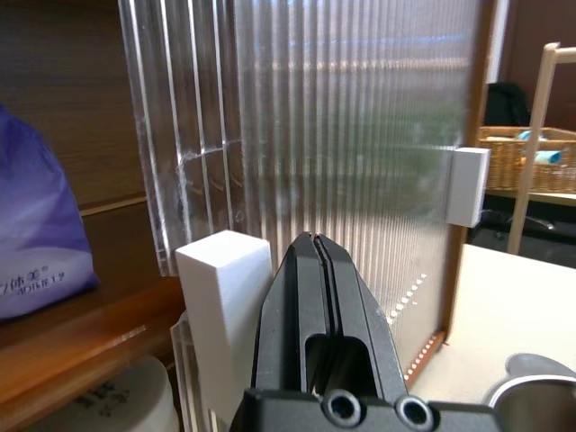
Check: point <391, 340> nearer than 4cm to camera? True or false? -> false
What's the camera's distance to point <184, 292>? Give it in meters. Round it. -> approx. 0.09m
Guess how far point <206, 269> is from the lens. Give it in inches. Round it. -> approx. 3in
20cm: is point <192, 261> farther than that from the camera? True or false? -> false
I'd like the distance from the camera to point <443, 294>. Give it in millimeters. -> approx. 323mm
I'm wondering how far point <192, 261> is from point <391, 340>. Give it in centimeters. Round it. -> approx. 5cm
